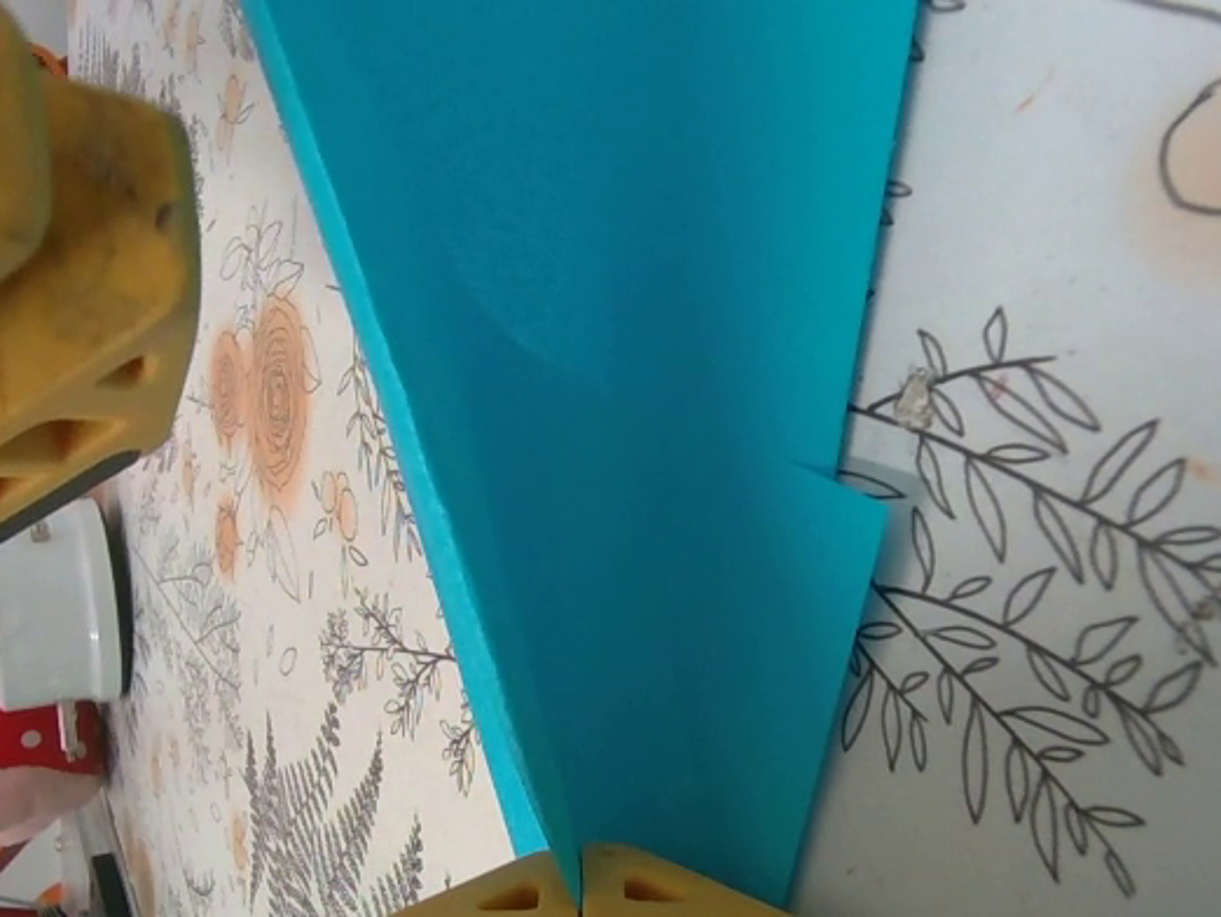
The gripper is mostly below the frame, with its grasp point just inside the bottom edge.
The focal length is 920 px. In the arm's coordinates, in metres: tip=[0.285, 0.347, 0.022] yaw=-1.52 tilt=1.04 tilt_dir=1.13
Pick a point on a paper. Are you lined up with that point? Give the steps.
Paper: at (646, 422)
Going straight down, the gripper lands at: (658, 875)
Error right in the image ≈ 0.013 m
Error up in the image ≈ 0.046 m
Image right, in the arm's axes = (cos(yaw), sin(yaw)) = (cos(-1.52), sin(-1.52)) = (0.051, -0.999)
Image up, in the arm's axes = (-sin(yaw), cos(yaw)) = (0.999, 0.051)
Move = error right · image right + error up · image up = 0.013 · (0.051, -0.999) + 0.046 · (0.999, 0.051) = (0.047, -0.011) m
New position = tip + move = (0.285, 0.347) + (0.047, -0.011) = (0.332, 0.336) m
Length of the move = √(0.047² + (-0.011)²) = 0.048 m
Lined up (within 0.02 m)? 0.048 ≥ 0.02, so no
